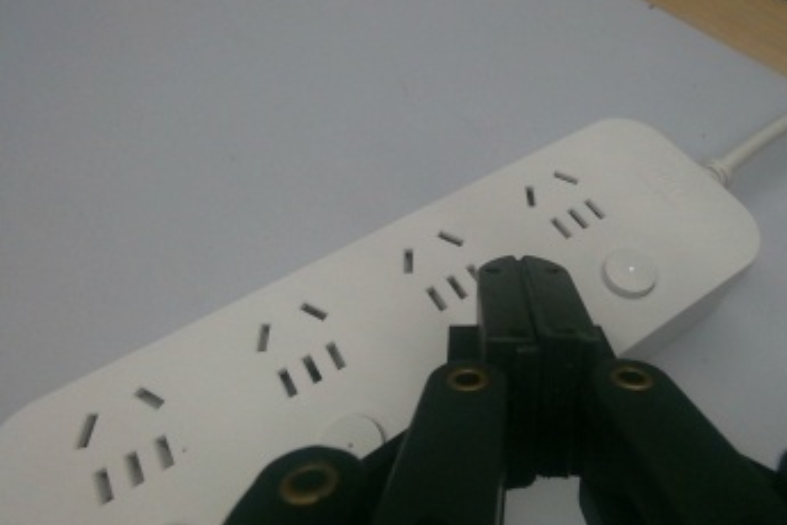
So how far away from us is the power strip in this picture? approx. 110 millimeters
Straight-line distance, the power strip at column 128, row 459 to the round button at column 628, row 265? approx. 130 millimeters
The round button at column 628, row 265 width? approx. 14 millimeters
